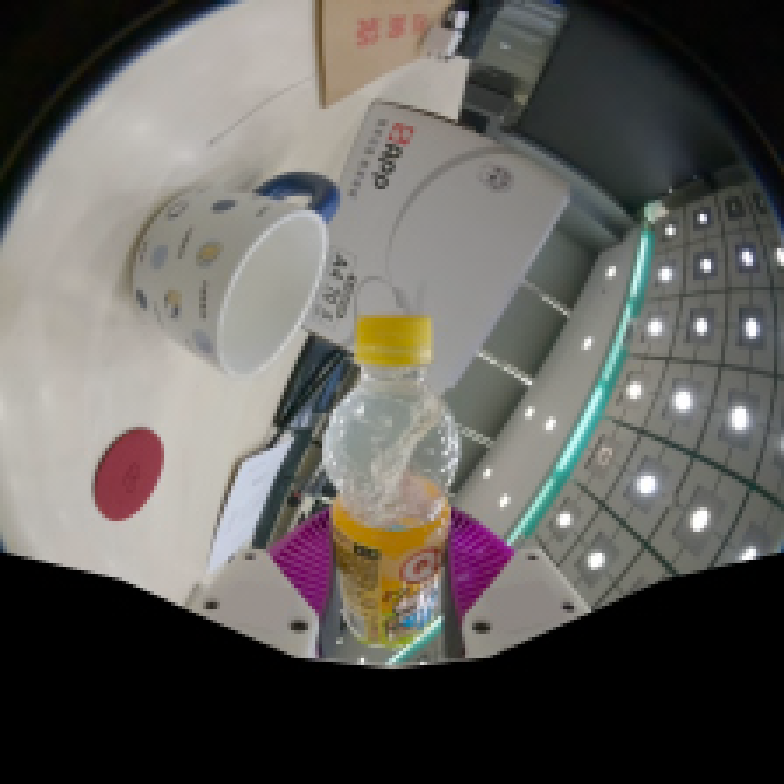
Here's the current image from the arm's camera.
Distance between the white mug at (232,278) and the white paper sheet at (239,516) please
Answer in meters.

0.530 m

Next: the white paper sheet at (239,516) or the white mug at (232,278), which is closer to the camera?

The white mug

